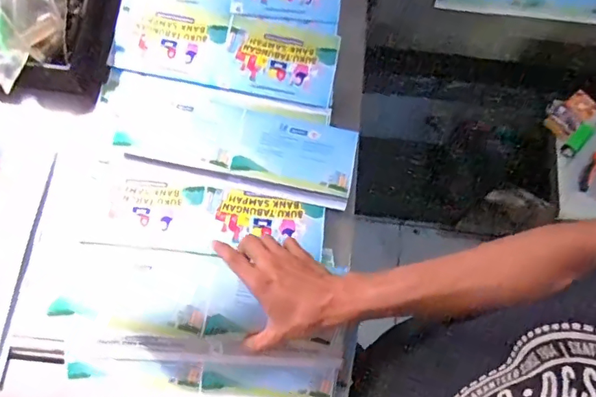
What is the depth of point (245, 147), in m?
0.606
